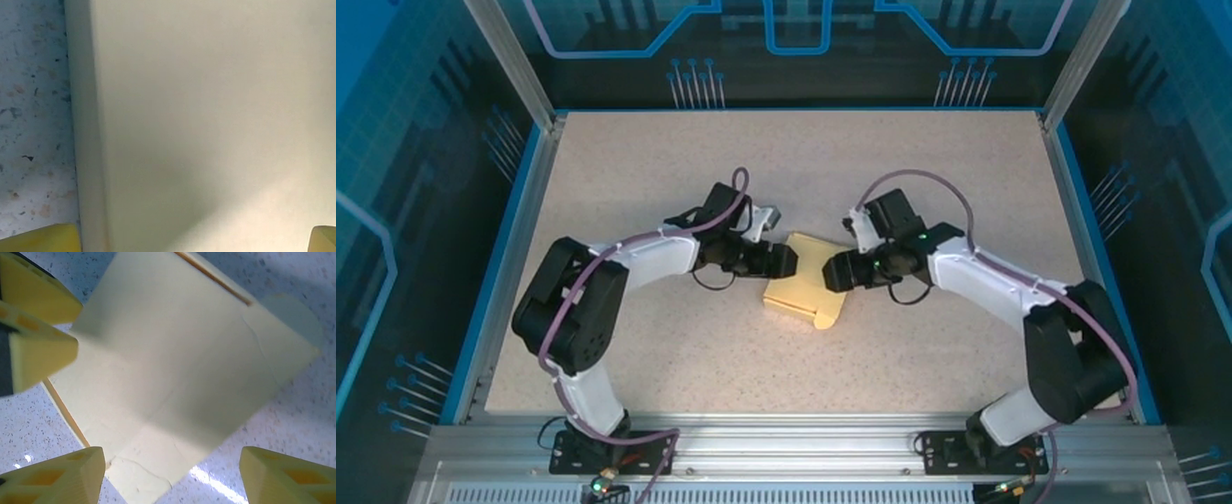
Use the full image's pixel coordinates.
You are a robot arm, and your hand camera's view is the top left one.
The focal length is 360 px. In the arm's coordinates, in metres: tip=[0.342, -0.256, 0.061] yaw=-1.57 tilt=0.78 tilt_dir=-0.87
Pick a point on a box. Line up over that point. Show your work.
Box: at (235, 104)
Where the gripper would land: (180, 236)
Gap right in the picture: about 0.018 m
Gap up in the picture: about 0.037 m
Picture right, in the arm's axes = (cos(yaw), sin(yaw)) = (cos(-1.57), sin(-1.57)) = (0.001, -1.000)
Picture up, in the arm's axes = (-sin(yaw), cos(yaw)) = (1.000, 0.001)
Move = gap right * picture right + gap up * picture up = 0.018 * (0.001, -1.000) + 0.037 * (1.000, 0.001) = (0.037, -0.018) m
New position = tip + move = (0.342, -0.256) + (0.037, -0.018) = (0.379, -0.274) m
Distance to move = sqrt(0.037^2 + (-0.018)^2) = 0.041 m
Lined up before moving (within 0.02 m)? 0.041 >= 0.02, so no
